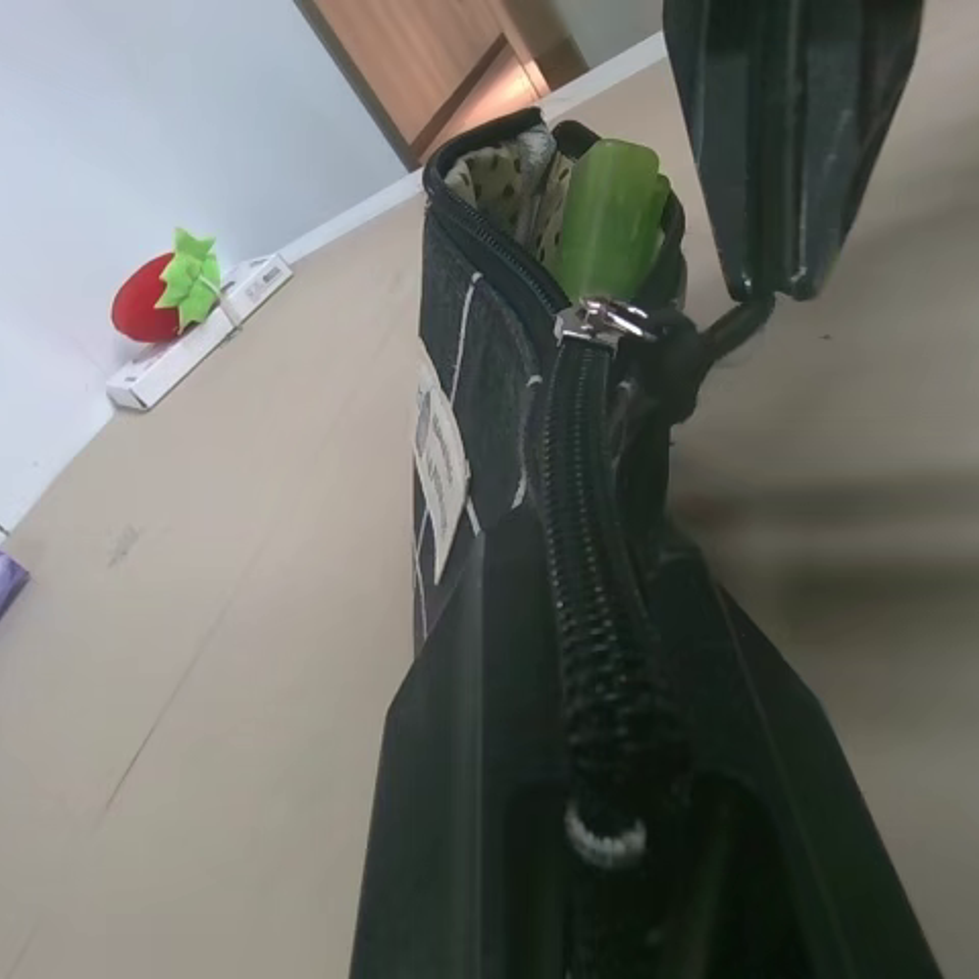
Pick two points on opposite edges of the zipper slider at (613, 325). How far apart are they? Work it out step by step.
True span ~ 1.2 cm
Endpoints: (558, 317), (653, 331)
Span in pixels = sqrt((653 - 558)**2 + (331 - 317)**2) = 96 px
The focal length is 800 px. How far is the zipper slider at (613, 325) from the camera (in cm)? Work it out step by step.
Depth = focal length * true span / span in pixels = 800 * 1.2 / 96 = 10.0 cm
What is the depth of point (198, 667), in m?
0.290
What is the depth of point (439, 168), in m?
0.169
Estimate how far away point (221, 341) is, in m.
0.678
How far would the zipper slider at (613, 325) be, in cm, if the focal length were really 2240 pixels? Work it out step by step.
Depth = focal length * true span / span in pixels = 2240 * 1.2 / 96 = 28.0 cm
